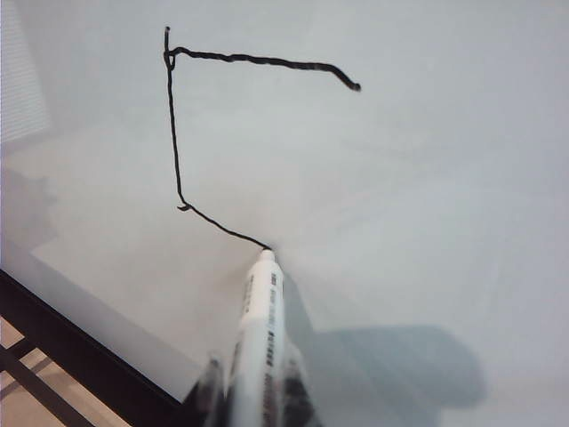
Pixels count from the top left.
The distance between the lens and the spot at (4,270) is 0.51 meters.
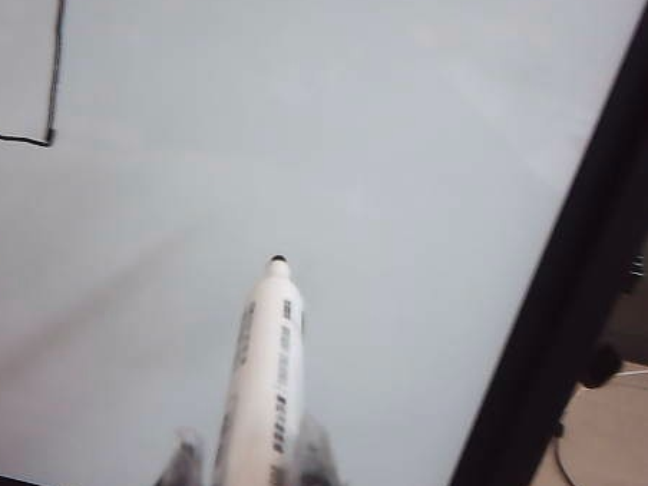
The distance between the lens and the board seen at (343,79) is 0.29 meters.
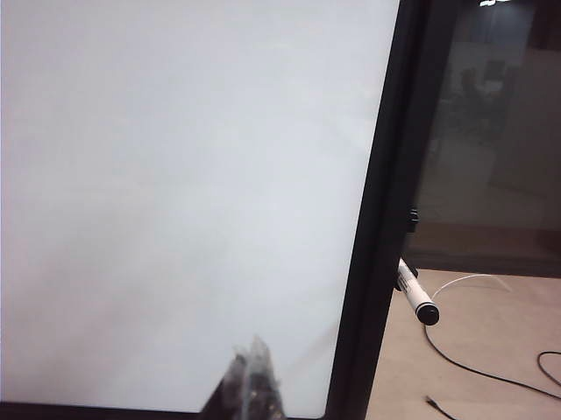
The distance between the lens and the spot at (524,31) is 1.66 meters.
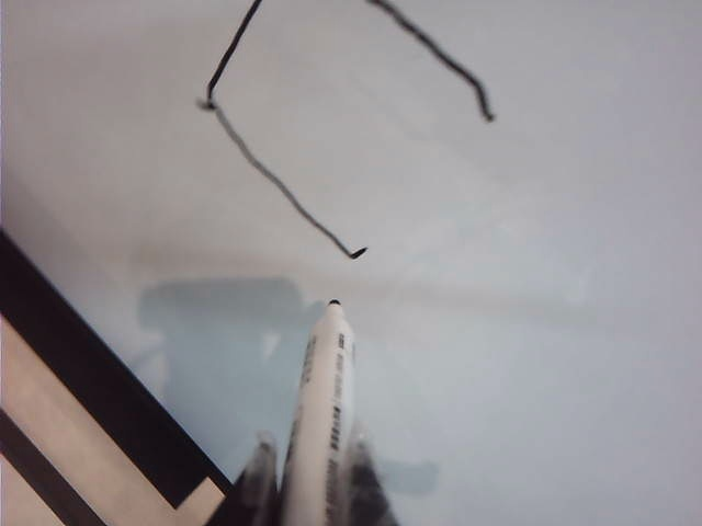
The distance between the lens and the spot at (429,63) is 0.15 meters.
